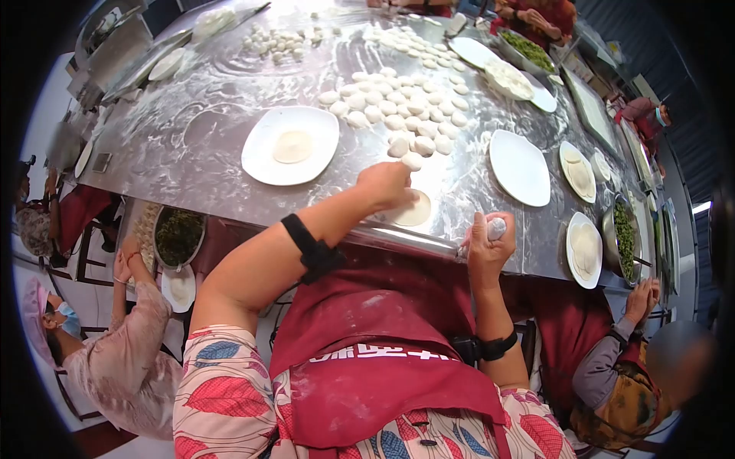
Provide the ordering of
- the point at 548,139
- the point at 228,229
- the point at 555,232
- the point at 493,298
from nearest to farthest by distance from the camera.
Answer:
the point at 493,298, the point at 555,232, the point at 548,139, the point at 228,229

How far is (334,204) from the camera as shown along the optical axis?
0.881 feet

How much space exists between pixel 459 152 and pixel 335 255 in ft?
1.065

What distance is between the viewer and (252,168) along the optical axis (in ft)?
1.228

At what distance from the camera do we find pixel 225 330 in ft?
0.571

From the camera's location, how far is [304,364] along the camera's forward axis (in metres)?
0.246

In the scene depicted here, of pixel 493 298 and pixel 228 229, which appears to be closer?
pixel 493 298

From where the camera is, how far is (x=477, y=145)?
442mm

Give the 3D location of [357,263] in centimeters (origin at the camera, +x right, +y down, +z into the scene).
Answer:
(-2.5, 5.0, 43.4)

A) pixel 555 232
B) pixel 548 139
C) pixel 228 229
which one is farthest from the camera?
pixel 228 229

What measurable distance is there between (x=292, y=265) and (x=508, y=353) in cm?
35.1

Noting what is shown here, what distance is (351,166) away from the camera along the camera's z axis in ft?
1.337

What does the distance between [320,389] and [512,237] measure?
304 mm

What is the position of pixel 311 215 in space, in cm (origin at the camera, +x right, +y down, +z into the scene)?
(-6.8, -2.4, 26.2)

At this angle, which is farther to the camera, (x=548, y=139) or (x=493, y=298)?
(x=548, y=139)

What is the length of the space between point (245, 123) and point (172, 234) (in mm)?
461

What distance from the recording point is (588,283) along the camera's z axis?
1.230 ft

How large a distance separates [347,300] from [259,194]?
24.2cm

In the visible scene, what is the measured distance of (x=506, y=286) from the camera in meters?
0.735

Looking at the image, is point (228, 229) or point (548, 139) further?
point (228, 229)

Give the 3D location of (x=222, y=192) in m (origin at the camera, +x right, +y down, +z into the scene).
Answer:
(-0.282, -0.084, 0.374)

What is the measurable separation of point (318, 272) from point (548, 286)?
2.448 ft

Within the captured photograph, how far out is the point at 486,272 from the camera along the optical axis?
298 millimetres
